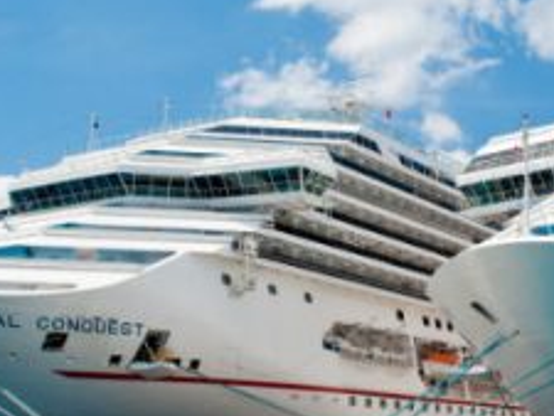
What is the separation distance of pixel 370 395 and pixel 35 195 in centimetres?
1338

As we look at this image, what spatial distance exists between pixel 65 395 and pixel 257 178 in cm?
1122

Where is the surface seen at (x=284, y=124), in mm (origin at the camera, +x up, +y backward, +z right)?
(3211, -45883, 305)

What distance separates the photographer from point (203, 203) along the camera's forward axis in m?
39.6

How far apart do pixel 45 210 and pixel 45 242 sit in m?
6.95

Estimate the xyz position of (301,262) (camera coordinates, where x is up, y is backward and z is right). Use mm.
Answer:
(-1779, -38952, 818)

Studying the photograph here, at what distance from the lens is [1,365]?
1219 inches

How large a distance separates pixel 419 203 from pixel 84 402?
20.9 metres

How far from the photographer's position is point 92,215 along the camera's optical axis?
36.3m

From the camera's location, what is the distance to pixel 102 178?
39.8 m

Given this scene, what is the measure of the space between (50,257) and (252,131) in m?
12.6

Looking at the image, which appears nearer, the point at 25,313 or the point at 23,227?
the point at 25,313

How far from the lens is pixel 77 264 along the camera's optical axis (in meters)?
33.5

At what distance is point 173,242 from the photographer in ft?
115

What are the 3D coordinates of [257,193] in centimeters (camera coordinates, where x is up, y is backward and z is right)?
(49, -3976, -64)

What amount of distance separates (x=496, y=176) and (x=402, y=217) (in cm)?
749

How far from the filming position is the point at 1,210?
4304cm

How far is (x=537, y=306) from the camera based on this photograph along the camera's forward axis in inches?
945

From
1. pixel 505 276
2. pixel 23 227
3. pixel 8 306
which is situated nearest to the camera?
pixel 505 276

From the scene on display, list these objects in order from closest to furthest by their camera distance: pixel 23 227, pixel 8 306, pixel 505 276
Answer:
pixel 505 276, pixel 8 306, pixel 23 227

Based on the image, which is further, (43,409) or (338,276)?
(338,276)

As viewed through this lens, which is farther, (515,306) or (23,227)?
(23,227)

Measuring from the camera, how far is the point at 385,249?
4407 centimetres
